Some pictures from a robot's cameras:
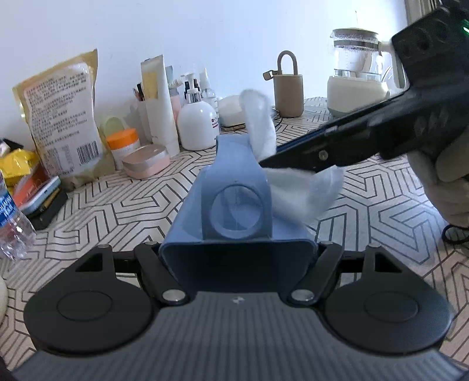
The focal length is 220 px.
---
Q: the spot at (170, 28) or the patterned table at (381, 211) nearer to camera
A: the patterned table at (381, 211)
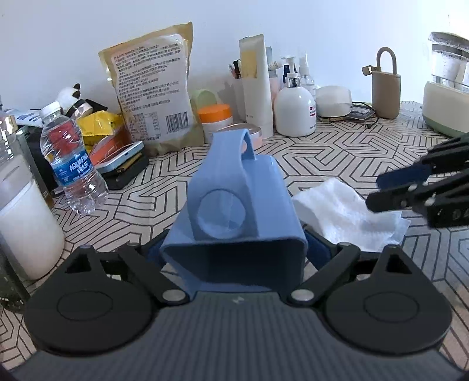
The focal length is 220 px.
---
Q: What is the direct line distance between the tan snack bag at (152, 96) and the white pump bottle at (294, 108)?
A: ~9.5 inches
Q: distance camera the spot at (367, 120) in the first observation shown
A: ~3.9 inches
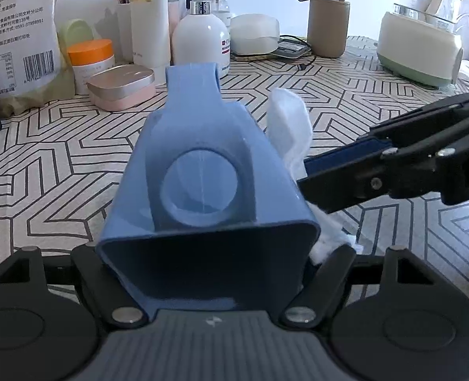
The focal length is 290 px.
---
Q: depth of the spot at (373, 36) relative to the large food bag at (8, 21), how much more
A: ~18.9 inches
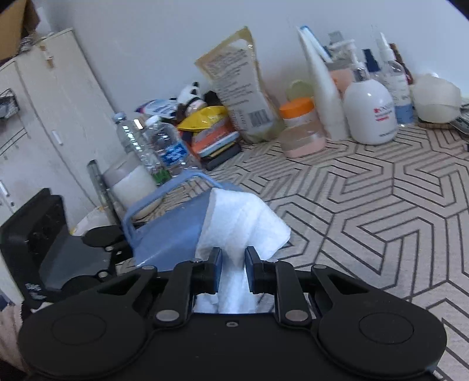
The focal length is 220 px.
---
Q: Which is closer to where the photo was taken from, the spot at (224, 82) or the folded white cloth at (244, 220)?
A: the folded white cloth at (244, 220)
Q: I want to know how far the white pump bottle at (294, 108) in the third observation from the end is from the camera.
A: ~13.7 inches
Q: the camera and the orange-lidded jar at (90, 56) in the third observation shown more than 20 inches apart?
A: no
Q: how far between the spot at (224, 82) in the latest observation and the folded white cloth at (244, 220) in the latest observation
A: ~14.8 inches
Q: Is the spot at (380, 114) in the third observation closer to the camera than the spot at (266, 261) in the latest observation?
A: no
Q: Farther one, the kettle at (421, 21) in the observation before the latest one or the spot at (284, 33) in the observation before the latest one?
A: the spot at (284, 33) in the observation before the latest one
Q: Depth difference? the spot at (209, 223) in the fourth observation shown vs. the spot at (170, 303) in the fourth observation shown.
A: ~3.0 inches
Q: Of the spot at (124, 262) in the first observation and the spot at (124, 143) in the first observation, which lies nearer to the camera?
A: the spot at (124, 262) in the first observation
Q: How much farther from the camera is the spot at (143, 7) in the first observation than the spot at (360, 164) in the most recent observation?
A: 5.2 inches
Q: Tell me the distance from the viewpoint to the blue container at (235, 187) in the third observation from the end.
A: ~3.1 inches
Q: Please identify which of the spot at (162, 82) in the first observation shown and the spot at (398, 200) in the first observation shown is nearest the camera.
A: the spot at (398, 200) in the first observation shown
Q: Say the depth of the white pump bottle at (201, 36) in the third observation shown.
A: ~12.7 inches
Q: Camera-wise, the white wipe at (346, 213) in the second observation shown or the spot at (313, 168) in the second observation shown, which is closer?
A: the white wipe at (346, 213) in the second observation shown
